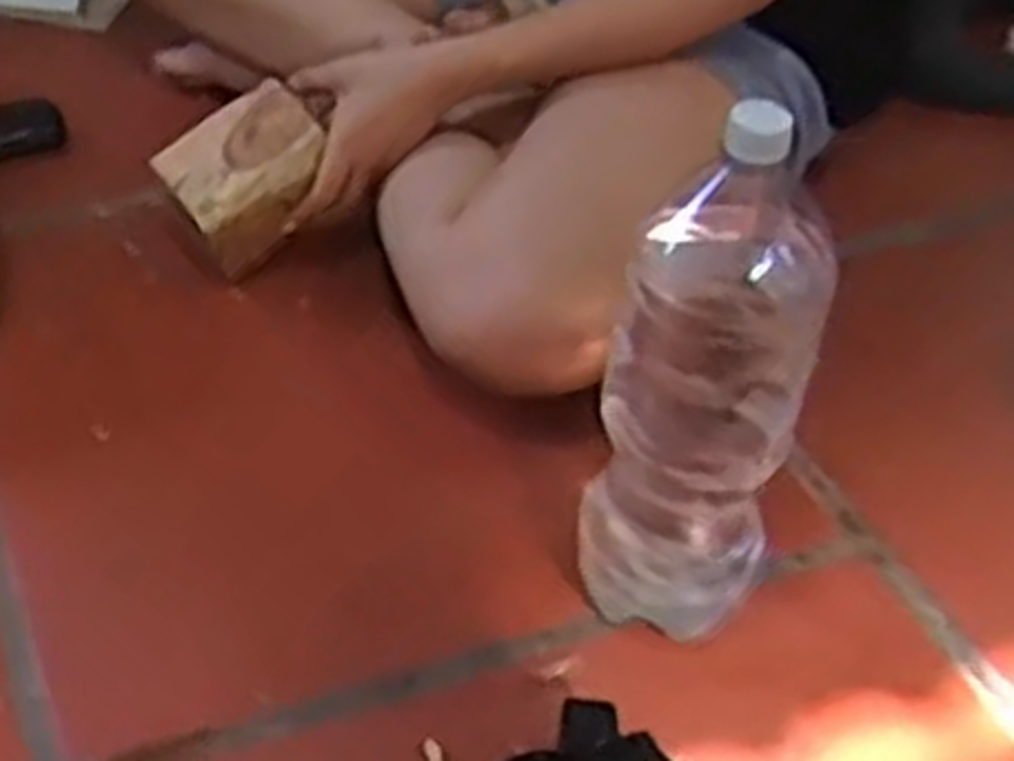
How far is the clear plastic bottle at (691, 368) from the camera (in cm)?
84.3
